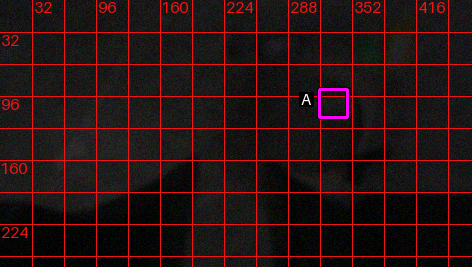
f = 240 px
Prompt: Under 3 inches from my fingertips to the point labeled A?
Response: No

